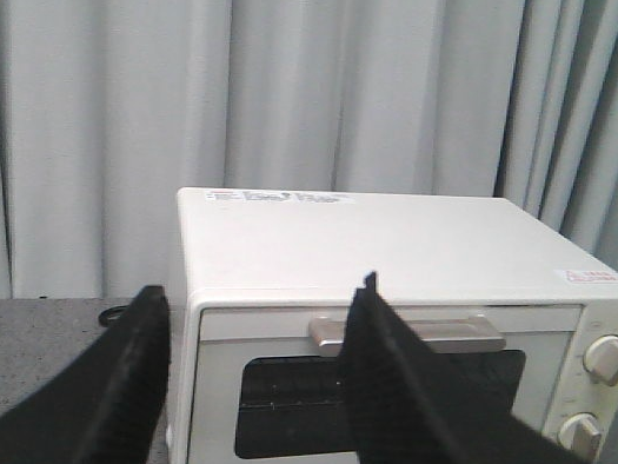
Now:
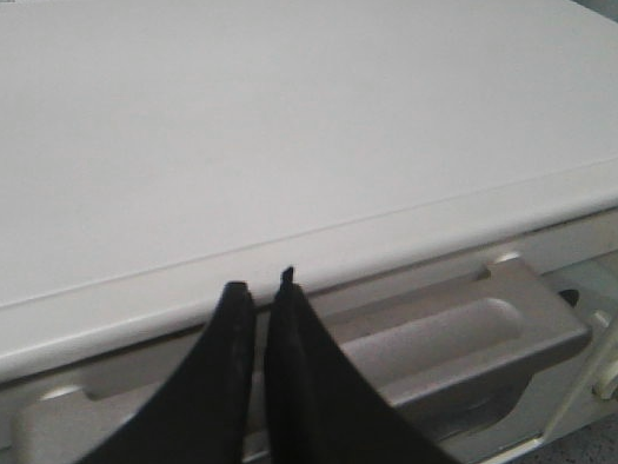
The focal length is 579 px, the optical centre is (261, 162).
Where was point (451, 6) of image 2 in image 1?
[483, 225]
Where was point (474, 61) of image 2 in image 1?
[485, 248]
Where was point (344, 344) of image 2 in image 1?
[411, 323]
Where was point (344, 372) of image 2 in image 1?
on the gripper
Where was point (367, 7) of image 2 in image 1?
[439, 220]
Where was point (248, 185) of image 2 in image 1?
[381, 272]
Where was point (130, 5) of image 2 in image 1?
[329, 207]
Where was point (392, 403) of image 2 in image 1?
[426, 339]
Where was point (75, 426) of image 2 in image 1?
[328, 323]
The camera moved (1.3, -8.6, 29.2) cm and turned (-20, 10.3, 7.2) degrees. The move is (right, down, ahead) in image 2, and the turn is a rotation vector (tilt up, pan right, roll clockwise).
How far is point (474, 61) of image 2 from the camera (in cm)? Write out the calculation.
Same point in image 1: (485, 248)
Lens distortion: small
Without the rotation = (485, 248) rotated by (20, -10.3, -7.2) degrees = (370, 23)
Disparity in x = 370 − 474 = -104 px
Pixels from centre = 370 − 261 = 109 px
Depth = (focal length × move right − pixels from centre × move ahead) ÷ disparity = (579 × 1.3 − 109 × 29.2) ÷ (-104) = (752.7 − 3182.8) ÷ (-104) = -2430.1 ÷ (-104) = 23.4 cm
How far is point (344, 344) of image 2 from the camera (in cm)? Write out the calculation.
Same point in image 1: (411, 323)
Lens distortion: small
Without the rotation = (411, 323) rotated by (20, -10.3, -7.2) degrees = (306, 103)
Disparity in y = 103 − 344 = -241 px
Pixels from centre = 103 − 162 = -59 px
Depth = (focal length × move down − pixels from centre × move ahead) ÷ disparity = (579 × (-8.6) − (-59) × 29.2) ÷ (-241) = (-4979.4 − (-1722.8)) ÷ (-241) = -3256.6 ÷ (-241) = 13.5 cm
